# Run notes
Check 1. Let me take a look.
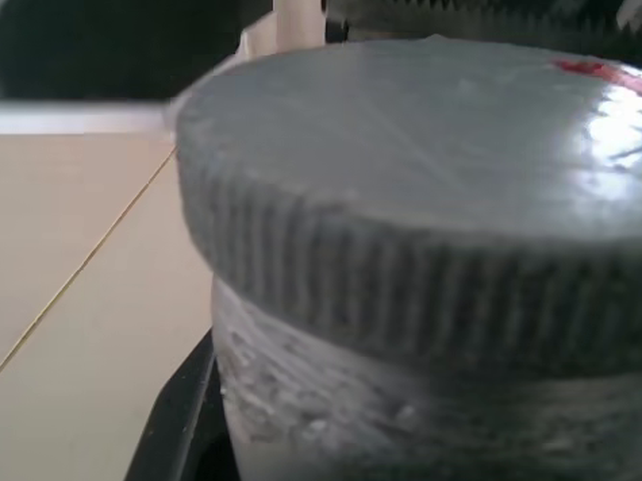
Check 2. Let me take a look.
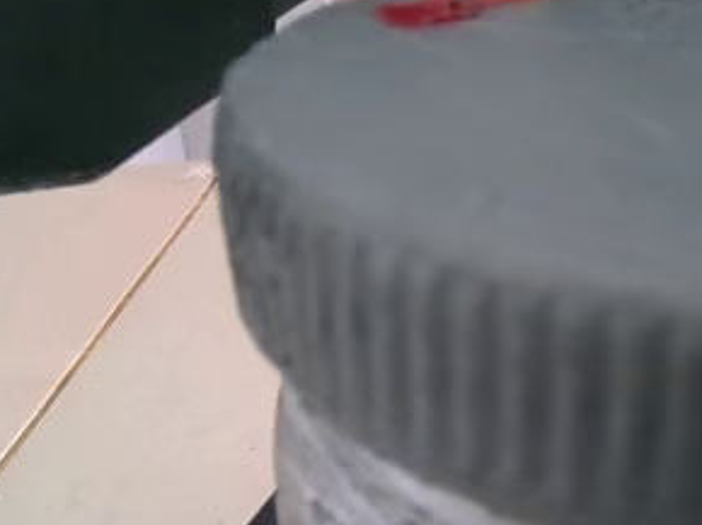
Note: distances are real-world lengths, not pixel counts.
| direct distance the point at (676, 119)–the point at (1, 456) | 39.8 cm |
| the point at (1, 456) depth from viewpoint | 41.1 cm |
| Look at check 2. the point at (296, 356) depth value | 5.8 cm |
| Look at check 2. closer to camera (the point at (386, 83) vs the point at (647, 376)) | the point at (647, 376) |
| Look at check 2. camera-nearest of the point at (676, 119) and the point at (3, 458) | the point at (676, 119) |
